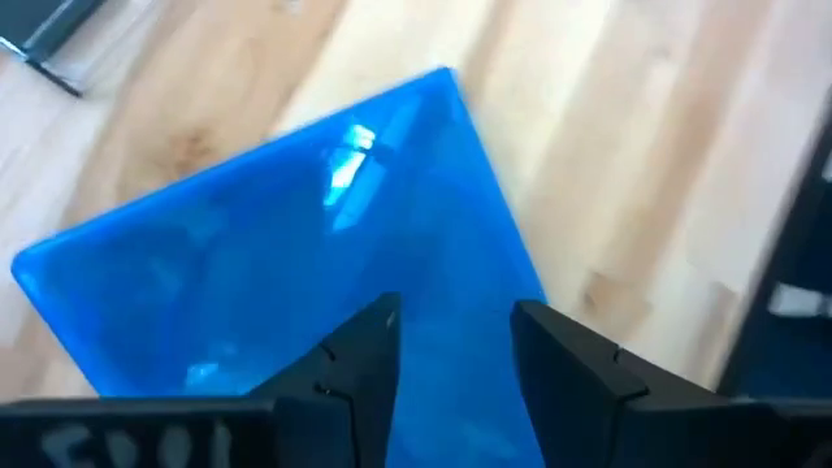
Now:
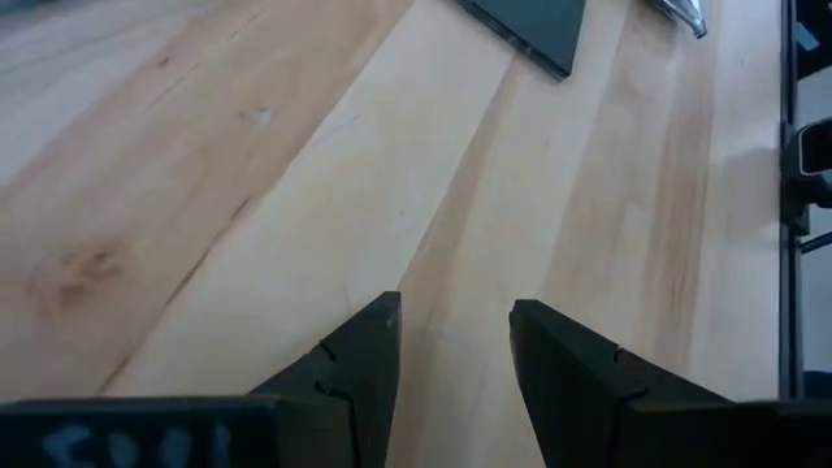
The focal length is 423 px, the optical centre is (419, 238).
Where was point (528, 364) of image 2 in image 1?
on the gripper
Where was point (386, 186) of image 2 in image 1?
[408, 63]
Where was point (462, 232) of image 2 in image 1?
[477, 101]
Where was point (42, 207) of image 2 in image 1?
[149, 104]
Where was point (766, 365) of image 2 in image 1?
[770, 217]
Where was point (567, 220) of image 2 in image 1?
[584, 83]
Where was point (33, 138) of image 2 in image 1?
[128, 49]
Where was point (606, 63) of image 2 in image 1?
out of view
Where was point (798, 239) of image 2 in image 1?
out of view
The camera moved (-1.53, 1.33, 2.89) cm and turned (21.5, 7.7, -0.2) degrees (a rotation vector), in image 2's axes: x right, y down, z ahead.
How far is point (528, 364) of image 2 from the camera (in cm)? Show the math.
Match in image 1: it moves with the camera, so can't triangulate
Depth by eye ≈ 9.2 cm
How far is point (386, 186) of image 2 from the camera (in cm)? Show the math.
Match in image 1: (408, 63)
Lens distortion: small
Corrected for the turn = (408, 63) rotated by (-21.5, -7.7, 0.2) degrees = (353, 230)
Parallax in y = 230 - 186 = 44 px
Pixels from centre = 230 - 238 = -8 px
Depth = (focal length · move down - pixels from centre · move ahead) / parallax = (423 · 1.33 - (-8) · 2.89) / 44 = (562.59 - (-23.12)) / 44 = 585.71 / 44 = 13.3 cm
